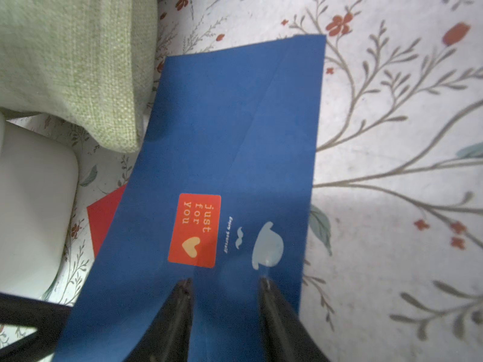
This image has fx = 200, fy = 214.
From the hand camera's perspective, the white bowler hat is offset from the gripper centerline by 0.5 inches up.
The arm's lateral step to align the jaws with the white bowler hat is 0.8 inches right.
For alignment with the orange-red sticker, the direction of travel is left.
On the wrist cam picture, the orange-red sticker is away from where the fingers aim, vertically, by 0.2 inches up.
